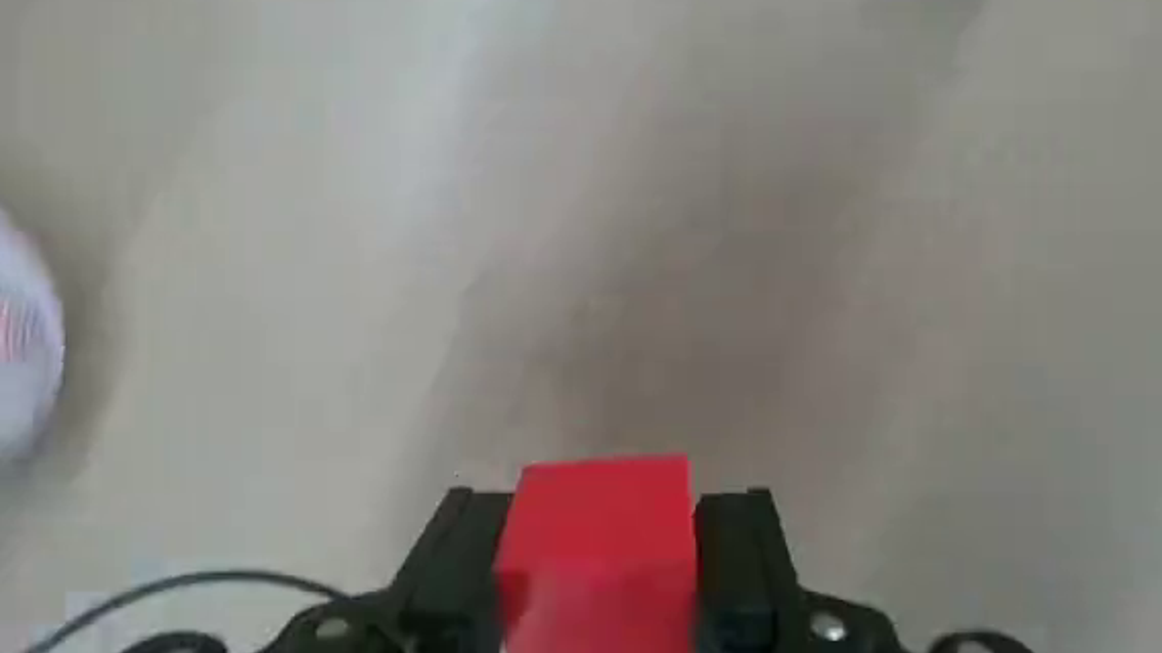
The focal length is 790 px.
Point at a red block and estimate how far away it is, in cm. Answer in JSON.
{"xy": [598, 545], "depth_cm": 12.0}
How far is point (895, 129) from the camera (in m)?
0.24
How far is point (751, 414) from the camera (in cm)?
25.3
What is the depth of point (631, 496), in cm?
13.2
